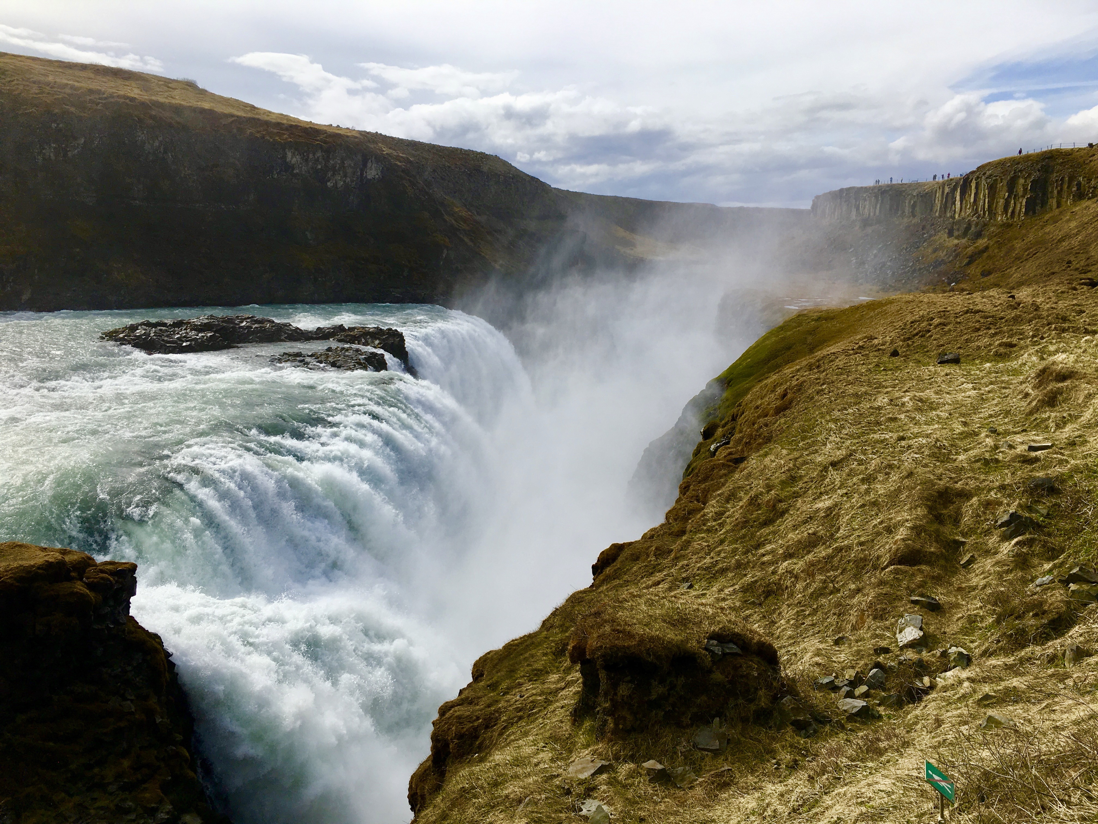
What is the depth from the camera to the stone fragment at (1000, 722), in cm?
930.0
